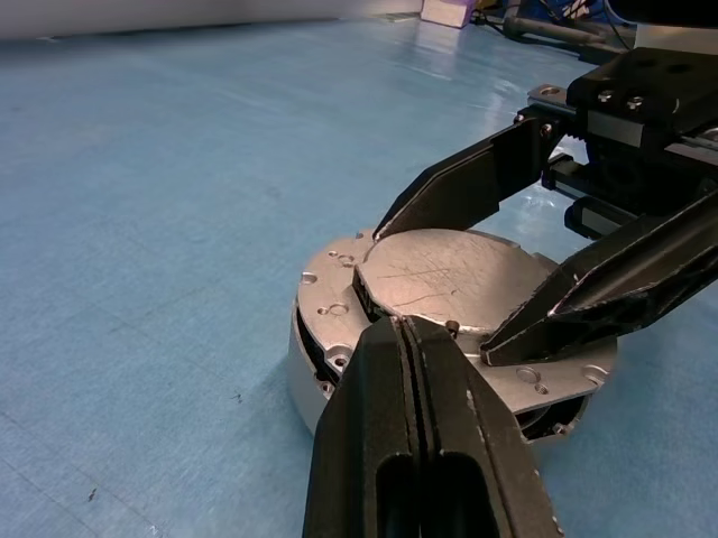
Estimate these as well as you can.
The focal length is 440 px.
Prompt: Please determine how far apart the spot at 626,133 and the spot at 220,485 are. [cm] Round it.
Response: Estimated: 15 cm.

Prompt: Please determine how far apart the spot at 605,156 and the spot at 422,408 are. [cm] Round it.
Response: Estimated: 11 cm.

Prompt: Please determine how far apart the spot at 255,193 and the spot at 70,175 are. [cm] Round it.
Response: Estimated: 10 cm.

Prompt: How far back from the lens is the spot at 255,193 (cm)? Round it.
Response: Around 25 cm.

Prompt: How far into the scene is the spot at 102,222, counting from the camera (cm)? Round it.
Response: Looks like 20 cm.

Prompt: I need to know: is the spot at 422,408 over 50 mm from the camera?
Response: yes

